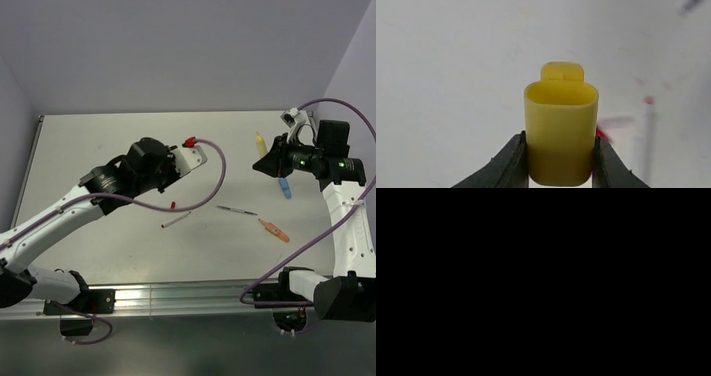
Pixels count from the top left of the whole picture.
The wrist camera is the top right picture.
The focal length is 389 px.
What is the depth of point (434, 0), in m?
0.47
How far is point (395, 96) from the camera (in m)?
0.47
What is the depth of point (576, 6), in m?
0.42
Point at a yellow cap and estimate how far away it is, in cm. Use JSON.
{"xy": [561, 120], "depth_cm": 12.3}
